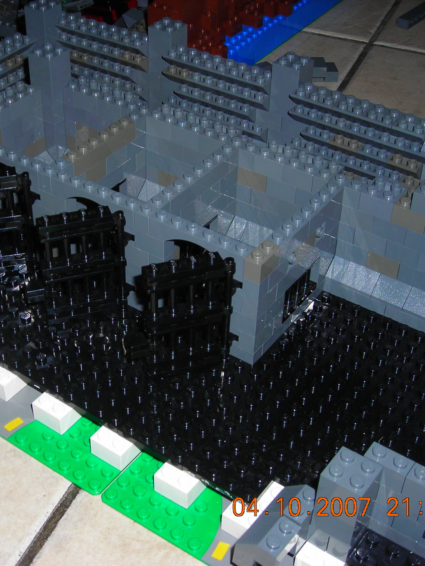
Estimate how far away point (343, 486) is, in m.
0.30
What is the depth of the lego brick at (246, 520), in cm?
33.9
